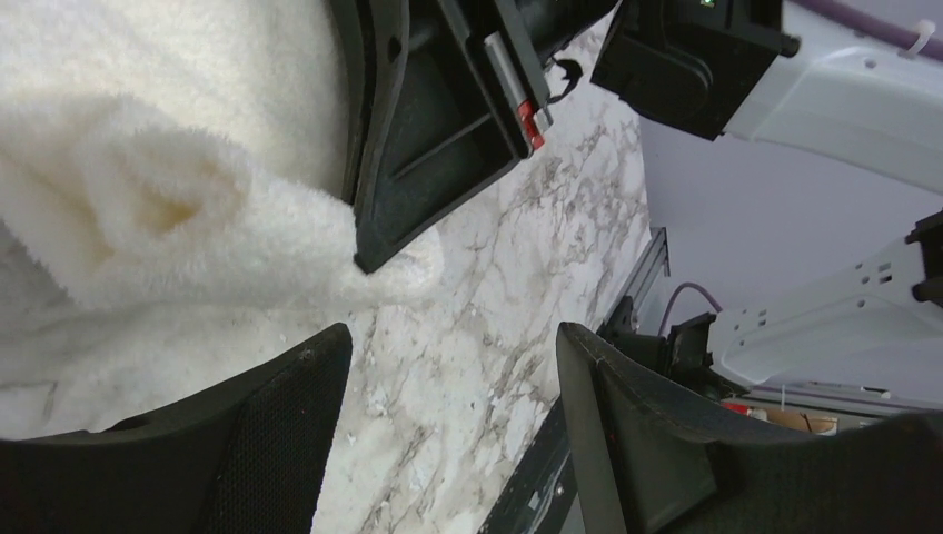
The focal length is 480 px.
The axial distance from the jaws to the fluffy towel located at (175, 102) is 7.6 cm.
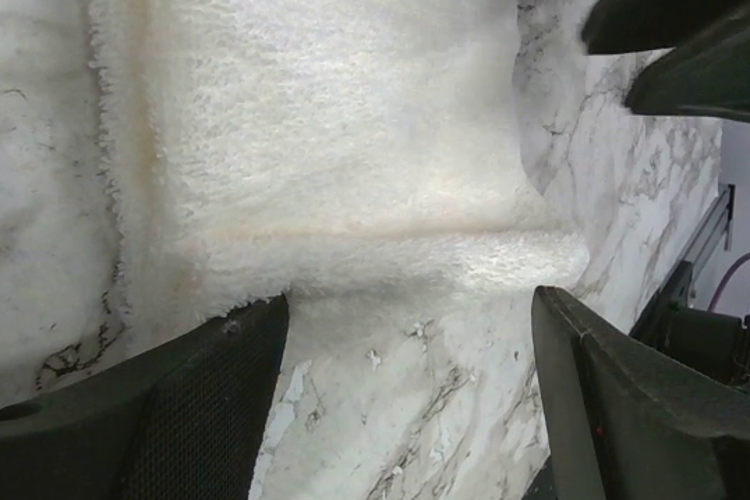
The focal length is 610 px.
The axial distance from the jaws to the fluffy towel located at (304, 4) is 4.2 cm.
